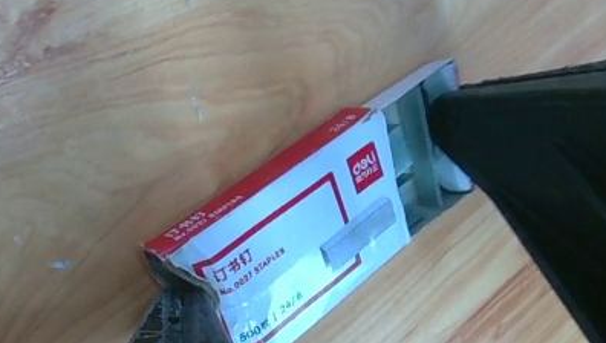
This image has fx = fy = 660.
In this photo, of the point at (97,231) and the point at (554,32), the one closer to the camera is the point at (97,231).
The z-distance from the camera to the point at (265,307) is 153 millimetres.
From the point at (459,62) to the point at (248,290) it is 98 millimetres.
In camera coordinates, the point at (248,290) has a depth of 149 millimetres.
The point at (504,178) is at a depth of 179 millimetres.
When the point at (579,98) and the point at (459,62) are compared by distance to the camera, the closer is the point at (579,98).
